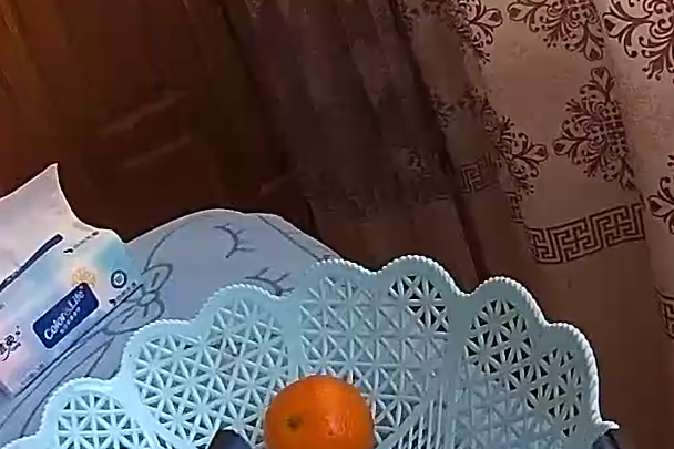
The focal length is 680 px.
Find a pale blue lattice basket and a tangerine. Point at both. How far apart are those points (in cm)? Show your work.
Pale blue lattice basket: pixel (480, 394), depth ≈ 22.8 cm
Tangerine: pixel (314, 424), depth ≈ 22.9 cm
Difference in the image plane ≈ 5.8 cm
Depth difference = 22.9 - 22.8 = 0.1 cm
Total distance = √(difference in the image plane² + depth difference²) = √(5.8² + 0.1²) = 5.8 cm
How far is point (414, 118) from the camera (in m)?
1.034
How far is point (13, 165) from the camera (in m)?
1.230
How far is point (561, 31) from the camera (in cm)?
69.2
